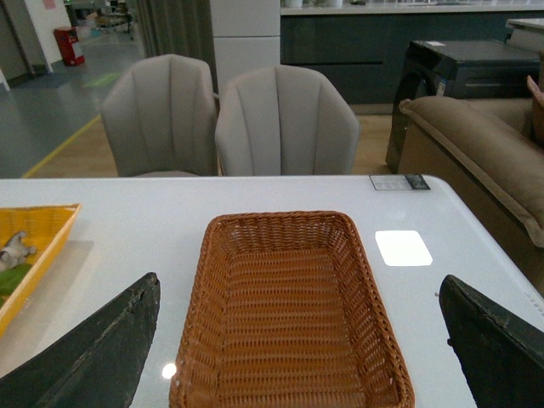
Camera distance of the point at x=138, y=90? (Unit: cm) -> Around 125.9 centimetres
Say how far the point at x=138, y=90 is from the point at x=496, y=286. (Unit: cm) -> Around 125.6 centimetres
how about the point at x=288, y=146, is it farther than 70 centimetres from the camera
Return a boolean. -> True
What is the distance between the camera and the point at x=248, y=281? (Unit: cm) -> Around 52.8 centimetres
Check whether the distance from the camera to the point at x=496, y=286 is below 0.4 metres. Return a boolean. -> False
